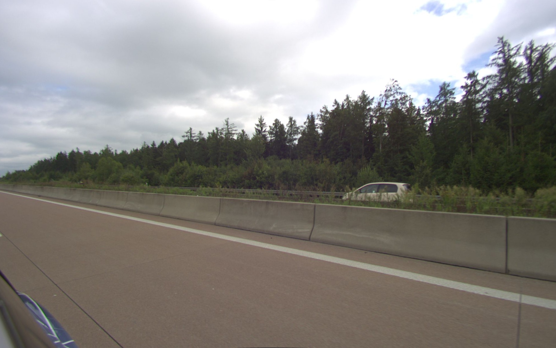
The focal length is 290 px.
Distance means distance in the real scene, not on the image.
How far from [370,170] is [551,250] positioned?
157ft

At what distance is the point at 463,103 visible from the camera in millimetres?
63565

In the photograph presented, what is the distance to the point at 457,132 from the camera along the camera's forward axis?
5975cm

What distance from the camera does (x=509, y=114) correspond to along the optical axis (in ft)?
207

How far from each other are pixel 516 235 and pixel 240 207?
20.2ft

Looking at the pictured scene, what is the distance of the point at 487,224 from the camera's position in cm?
456

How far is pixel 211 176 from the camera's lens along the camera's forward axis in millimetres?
70082

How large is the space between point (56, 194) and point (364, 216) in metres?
24.6

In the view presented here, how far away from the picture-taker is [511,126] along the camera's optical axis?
174 ft

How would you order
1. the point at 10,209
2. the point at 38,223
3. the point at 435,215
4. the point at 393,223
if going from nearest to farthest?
the point at 435,215 < the point at 393,223 < the point at 38,223 < the point at 10,209

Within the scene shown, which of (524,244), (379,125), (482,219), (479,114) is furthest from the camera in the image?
(379,125)

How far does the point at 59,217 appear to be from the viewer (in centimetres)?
1099

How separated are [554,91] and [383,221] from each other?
59238 mm

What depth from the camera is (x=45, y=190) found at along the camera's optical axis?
2500 cm

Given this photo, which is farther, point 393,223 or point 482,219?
point 393,223

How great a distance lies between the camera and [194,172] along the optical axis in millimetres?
72450

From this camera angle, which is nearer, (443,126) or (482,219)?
(482,219)

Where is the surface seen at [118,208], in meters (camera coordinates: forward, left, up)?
(13.83, 7.46, -1.66)

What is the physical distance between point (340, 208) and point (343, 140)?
6818 centimetres

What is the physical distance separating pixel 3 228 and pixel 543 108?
71.2 metres

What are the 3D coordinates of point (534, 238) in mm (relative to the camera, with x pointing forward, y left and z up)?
(4216, -3802, -931)

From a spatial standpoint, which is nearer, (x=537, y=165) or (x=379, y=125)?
(x=537, y=165)

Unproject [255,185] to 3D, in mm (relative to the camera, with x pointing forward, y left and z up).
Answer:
(55470, 3484, -2302)
